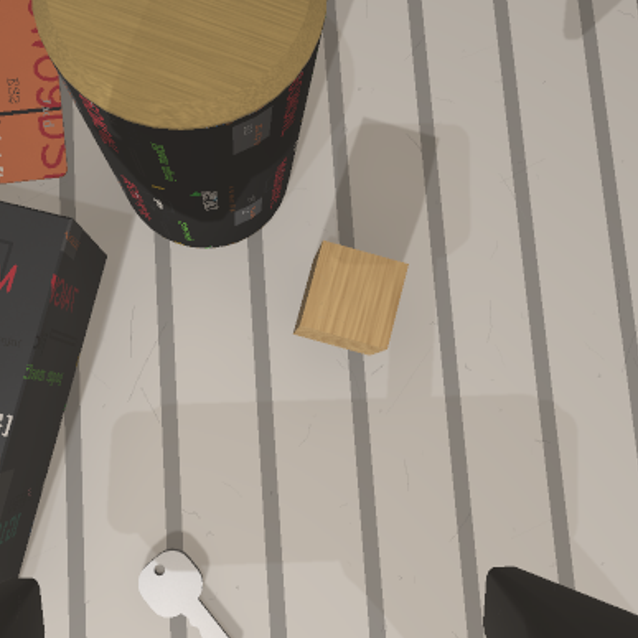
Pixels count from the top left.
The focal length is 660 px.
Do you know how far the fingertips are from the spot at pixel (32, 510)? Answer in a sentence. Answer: The gap between the jaw tips and the spot at pixel (32, 510) is about 12.5 centimeters.
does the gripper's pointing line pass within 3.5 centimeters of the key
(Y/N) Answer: N.
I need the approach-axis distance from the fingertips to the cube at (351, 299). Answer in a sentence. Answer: Along where the gripper points, the separation between its tips and the cube at (351, 299) is 9.7 centimeters.
